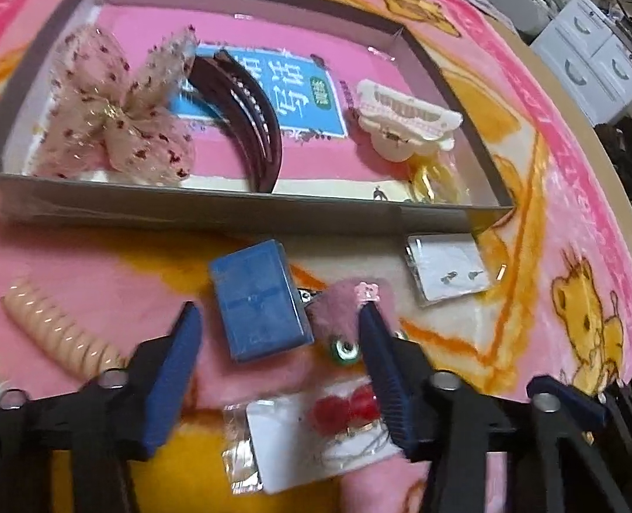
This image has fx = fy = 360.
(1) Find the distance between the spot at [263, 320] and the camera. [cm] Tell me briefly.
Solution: Approximately 13.3 centimeters.
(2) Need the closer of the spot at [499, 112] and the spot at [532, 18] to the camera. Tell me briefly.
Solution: I'd say the spot at [499, 112].
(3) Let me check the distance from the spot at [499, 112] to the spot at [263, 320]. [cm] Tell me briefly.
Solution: roughly 41.0 centimeters
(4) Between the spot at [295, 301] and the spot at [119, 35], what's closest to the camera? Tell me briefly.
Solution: the spot at [295, 301]
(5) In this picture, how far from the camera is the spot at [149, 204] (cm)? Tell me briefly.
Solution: Looks like 13.1 centimeters.
